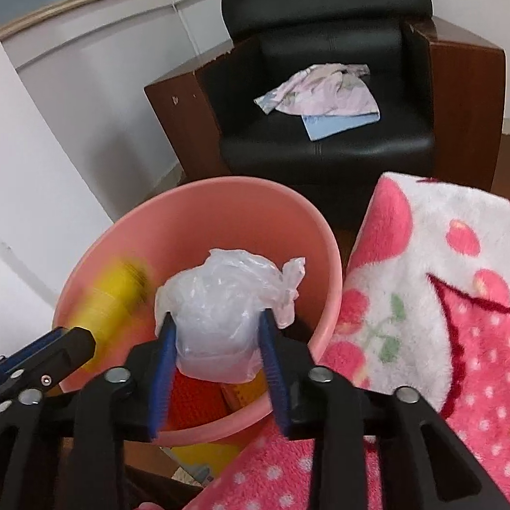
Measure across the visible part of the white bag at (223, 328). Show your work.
Physical size ≈ 6.2 cm
Edges: (217, 382), (234, 250)
Size in pixels = √((234 - 217)² + (382 - 250)²) = 133 px
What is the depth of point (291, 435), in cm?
6.6
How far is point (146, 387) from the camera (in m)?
0.077
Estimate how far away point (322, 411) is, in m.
0.066
